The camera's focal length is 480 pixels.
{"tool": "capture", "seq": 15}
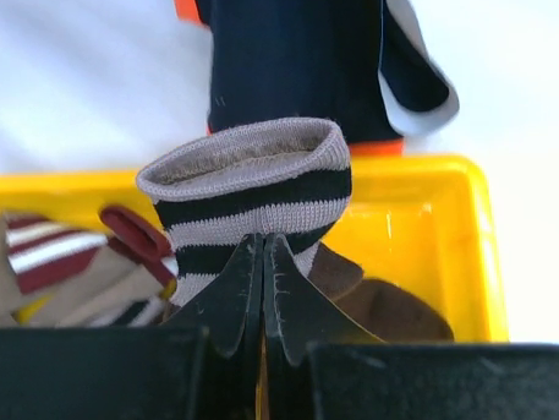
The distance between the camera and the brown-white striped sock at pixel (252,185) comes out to 14 cm.
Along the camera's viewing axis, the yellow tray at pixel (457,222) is 30 cm out.
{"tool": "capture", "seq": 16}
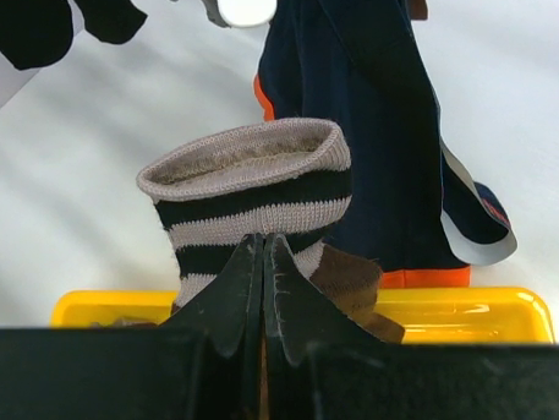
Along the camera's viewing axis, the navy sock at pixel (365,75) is 22 cm out.
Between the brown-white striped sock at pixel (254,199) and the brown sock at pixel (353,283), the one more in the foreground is the brown-white striped sock.
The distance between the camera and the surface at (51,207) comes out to 51 cm.
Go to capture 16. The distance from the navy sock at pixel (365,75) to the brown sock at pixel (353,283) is 10 cm.
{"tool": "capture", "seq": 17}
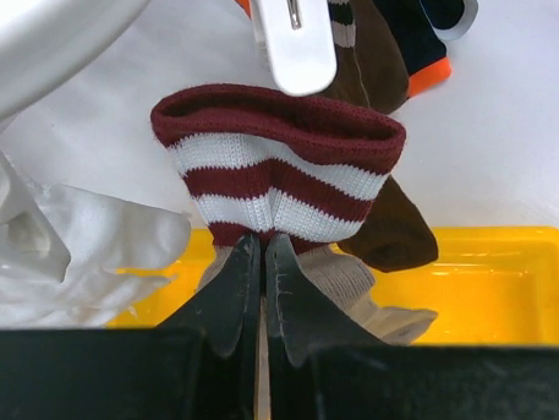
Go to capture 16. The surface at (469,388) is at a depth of 3 cm.
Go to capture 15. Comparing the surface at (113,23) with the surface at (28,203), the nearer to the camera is the surface at (28,203).
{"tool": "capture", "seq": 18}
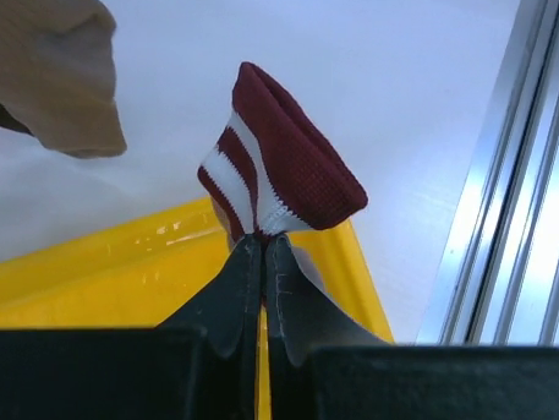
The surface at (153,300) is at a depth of 37 cm.
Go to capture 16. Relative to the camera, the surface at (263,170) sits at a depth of 14 cm.
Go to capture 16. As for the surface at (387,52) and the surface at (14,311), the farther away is the surface at (14,311).
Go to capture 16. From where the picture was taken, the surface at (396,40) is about 20 cm away.
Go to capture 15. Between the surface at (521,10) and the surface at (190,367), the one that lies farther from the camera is the surface at (521,10).
